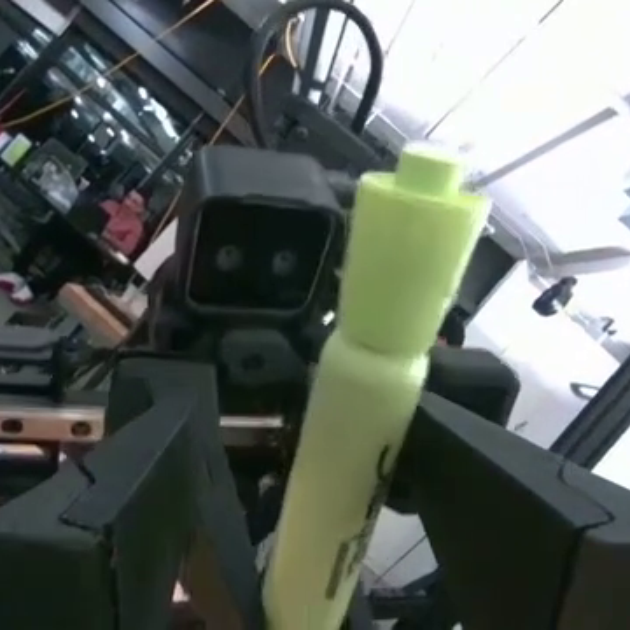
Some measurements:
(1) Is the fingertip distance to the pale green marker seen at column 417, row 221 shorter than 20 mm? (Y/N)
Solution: N.
